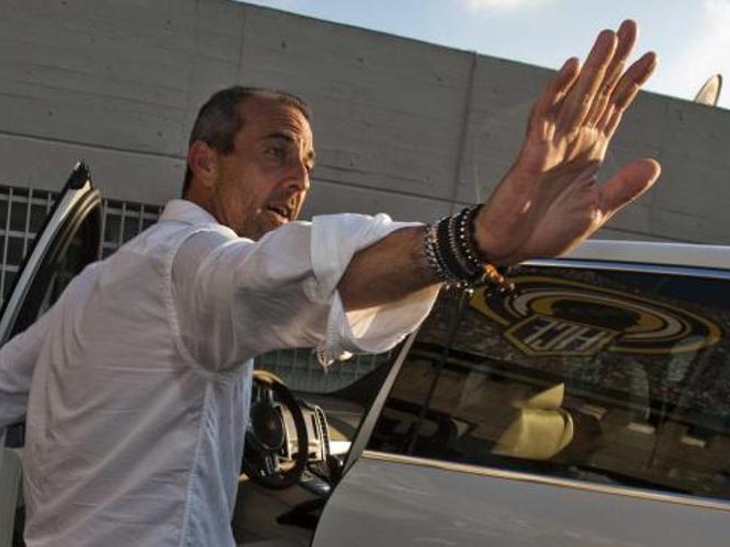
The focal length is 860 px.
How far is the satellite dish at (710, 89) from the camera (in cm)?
773.8
